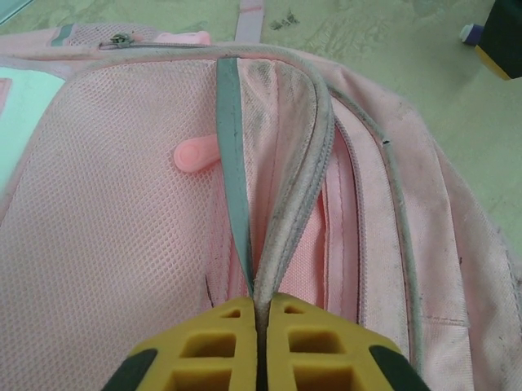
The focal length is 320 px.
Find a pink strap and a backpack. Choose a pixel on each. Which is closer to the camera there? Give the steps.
Pink strap: at (249, 28), depth ~ 32.3 cm
Backpack: at (185, 174), depth ~ 14.7 cm
Depths: 14.7 < 32.3
Answer: backpack
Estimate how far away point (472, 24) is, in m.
0.294
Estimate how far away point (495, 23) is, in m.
0.202
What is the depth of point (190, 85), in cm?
16.3
